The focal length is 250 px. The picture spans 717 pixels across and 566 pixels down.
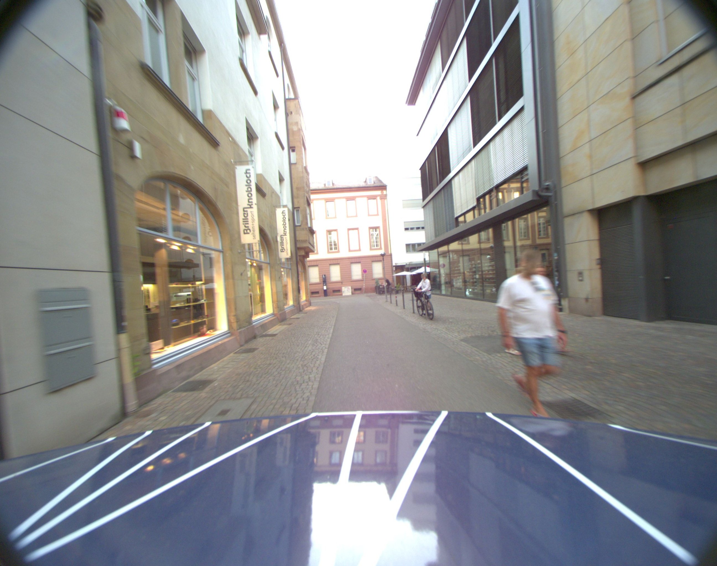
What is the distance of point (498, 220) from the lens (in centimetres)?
1075

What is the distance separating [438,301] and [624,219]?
995 centimetres

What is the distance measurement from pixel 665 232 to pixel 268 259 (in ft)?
38.8

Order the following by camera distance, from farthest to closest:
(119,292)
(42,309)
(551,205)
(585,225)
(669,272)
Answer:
(551,205)
(585,225)
(669,272)
(119,292)
(42,309)

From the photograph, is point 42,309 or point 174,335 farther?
point 174,335

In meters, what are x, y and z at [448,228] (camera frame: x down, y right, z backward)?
(-3.82, 5.96, -16.89)

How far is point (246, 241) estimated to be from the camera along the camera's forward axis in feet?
22.6

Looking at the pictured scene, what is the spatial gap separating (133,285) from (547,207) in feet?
36.6

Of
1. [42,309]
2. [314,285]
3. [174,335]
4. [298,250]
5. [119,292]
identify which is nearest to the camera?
[42,309]

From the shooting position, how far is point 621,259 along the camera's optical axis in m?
6.73

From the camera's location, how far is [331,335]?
8200 millimetres

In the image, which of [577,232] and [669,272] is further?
[577,232]

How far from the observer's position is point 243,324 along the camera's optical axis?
22.9ft

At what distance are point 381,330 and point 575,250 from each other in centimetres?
646

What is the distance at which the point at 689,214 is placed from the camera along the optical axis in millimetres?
5576

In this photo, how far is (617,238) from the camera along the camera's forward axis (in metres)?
6.79

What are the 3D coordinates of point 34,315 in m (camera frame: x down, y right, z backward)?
(0.26, -2.92, -2.26)

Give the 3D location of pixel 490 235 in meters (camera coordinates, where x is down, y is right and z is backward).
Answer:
(-2.55, 6.62, -12.71)

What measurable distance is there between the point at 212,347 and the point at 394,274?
28134 millimetres

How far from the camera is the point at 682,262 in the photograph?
5.80 meters

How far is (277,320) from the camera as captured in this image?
1028 centimetres

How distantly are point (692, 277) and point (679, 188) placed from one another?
1998 mm

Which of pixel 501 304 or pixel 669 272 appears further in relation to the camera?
pixel 669 272
